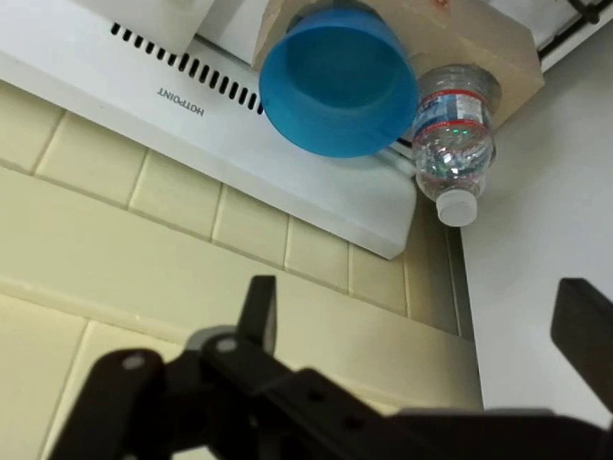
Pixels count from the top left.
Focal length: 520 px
Query: What's the camera's distance to the box at pixel (x=481, y=34) in mm?
Result: 410
Query: Quick one: depth of the bottle at pixel (x=453, y=136) in mm?
Result: 392
Query: Determine whether the spot at (x=225, y=229) is positioned at a distance of less than 1000 millimeters from the camera.
Result: Yes.
Query: what depth is the spot at (x=75, y=281) at
Answer in mm.
Result: 410
Query: How far does the camera sit from the spot at (x=142, y=201) in mm?
Result: 491
Query: Distance from camera to the spot at (x=180, y=121) minus distance to the spot at (x=380, y=17): what is it in mm?
Result: 106
Query: Is the spot at (x=398, y=162) nearer than 1000 millimeters to the camera or not?
Result: Yes.
